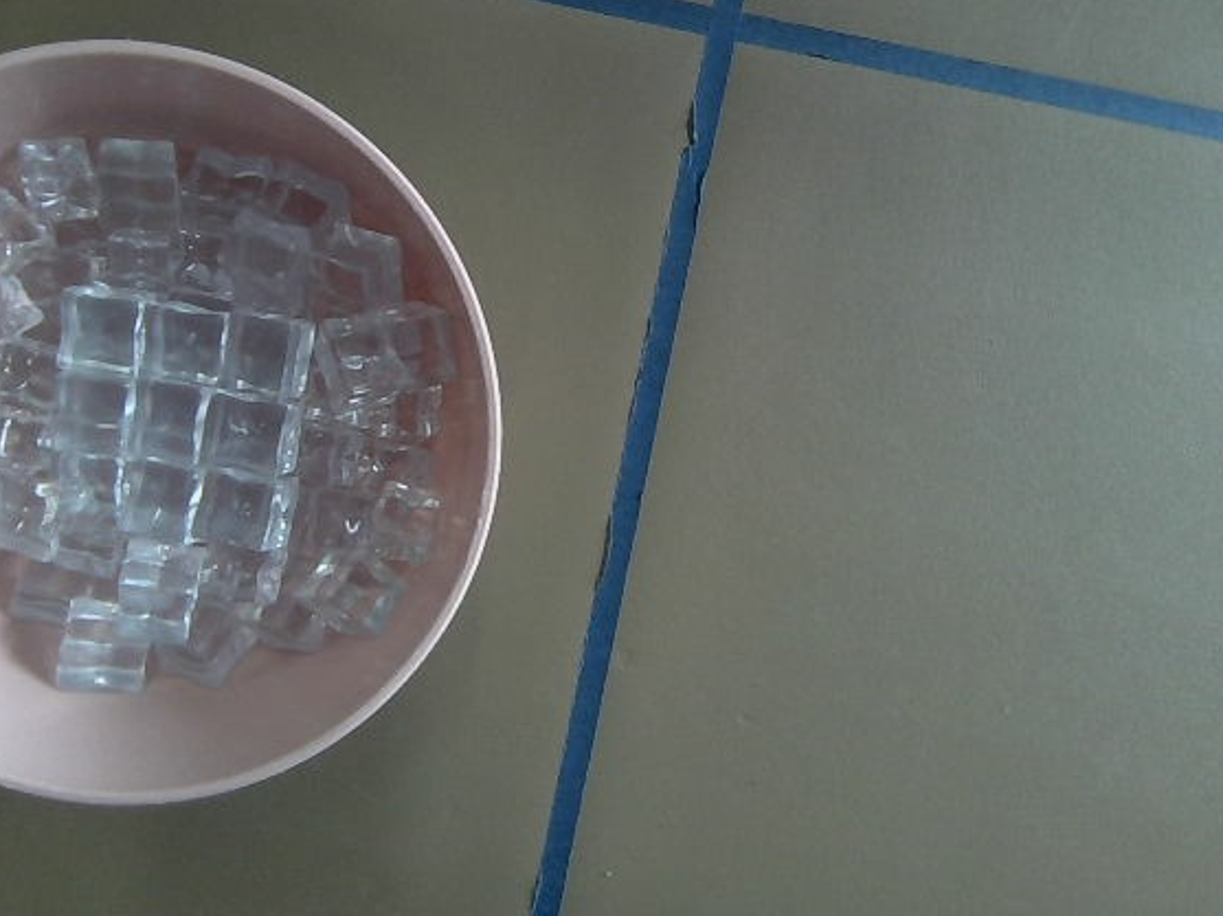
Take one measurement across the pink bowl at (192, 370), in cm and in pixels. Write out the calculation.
Physical size ≈ 19.8 cm
Edges: (192, 51), (192, 796)
Apparent size = 796 − 51 = 745 px
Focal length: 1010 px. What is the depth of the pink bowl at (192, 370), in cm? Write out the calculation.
Distance from the camera = focal length × physical size ÷ apparent size = 1010 × 19.8 ÷ 745 = 26.8 cm
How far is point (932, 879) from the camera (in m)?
0.38
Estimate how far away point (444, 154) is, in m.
0.36
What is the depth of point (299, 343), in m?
0.31
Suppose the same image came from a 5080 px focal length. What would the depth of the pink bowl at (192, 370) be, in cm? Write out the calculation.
Distance from the camera = focal length × physical size ÷ apparent size = 5080 × 19.8 ÷ 745 = 135.0 cm
